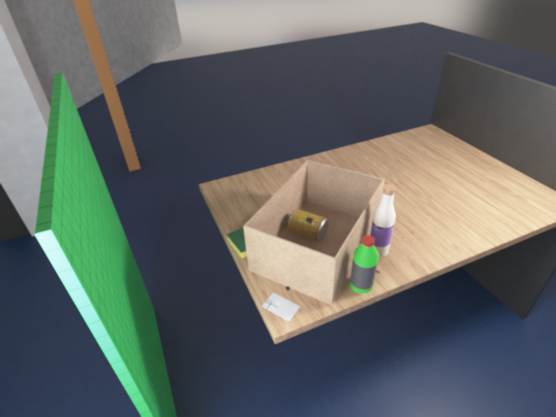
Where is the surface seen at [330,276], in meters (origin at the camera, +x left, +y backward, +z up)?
(-0.129, -0.907, -0.166)

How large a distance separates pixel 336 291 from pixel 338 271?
7.6cm

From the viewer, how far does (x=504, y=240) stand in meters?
1.136

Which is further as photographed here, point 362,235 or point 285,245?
point 362,235

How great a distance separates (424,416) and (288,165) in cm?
105.5

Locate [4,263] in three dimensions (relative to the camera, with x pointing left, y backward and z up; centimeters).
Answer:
(147.5, -199.7, -29.4)

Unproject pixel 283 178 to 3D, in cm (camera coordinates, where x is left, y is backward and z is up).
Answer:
(-2.3, -145.3, 11.9)

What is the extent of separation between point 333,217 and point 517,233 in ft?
1.880

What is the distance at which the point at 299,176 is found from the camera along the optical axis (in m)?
1.200

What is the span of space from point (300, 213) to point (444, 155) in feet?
2.556

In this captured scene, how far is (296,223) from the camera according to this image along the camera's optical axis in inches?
44.95

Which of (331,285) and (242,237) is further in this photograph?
(242,237)

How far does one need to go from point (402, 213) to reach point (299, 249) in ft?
1.685

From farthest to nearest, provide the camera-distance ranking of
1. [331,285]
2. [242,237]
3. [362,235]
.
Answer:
[242,237] → [362,235] → [331,285]

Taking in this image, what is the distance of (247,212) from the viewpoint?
1291mm

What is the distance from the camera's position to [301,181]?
1220 mm

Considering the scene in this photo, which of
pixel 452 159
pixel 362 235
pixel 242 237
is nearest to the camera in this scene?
pixel 362 235

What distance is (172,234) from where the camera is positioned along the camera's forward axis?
7.001ft

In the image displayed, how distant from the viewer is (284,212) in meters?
1.172

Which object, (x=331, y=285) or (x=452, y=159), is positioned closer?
(x=331, y=285)

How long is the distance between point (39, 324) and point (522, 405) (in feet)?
6.556

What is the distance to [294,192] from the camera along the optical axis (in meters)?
1.195

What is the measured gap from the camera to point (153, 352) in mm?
1243
